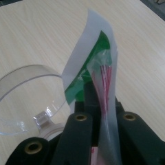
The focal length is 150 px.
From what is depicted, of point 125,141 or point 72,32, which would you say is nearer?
point 125,141

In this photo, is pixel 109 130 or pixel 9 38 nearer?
pixel 109 130

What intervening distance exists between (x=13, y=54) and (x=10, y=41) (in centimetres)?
4.0

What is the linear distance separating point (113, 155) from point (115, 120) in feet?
0.052

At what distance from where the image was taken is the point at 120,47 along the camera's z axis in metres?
0.385

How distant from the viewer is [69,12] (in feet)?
1.373

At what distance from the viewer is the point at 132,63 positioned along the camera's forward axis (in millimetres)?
368

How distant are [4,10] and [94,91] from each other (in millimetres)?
418

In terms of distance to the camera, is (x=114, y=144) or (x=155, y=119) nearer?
(x=114, y=144)

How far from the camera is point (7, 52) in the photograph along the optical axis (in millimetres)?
338

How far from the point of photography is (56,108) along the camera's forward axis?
19.1 centimetres

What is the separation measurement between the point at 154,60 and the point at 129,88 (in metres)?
0.115

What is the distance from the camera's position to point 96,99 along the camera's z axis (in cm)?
8.6

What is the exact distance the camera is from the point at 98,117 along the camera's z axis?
8.1 cm

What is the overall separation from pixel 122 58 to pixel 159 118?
0.160 m

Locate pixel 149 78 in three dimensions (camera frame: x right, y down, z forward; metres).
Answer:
(0.159, -0.011, 0.354)

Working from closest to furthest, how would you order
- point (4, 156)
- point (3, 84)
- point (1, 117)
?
point (3, 84) < point (4, 156) < point (1, 117)

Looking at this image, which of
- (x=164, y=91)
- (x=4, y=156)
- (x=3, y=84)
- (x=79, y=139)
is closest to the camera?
(x=79, y=139)

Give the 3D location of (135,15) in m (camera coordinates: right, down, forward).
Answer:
(0.158, -0.202, 0.448)

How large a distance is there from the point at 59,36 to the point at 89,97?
0.321 metres

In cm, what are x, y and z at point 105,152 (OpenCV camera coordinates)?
(1.1, 3.4, 7.3)

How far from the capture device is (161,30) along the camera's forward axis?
1.422 feet

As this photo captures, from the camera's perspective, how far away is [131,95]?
1.072 feet
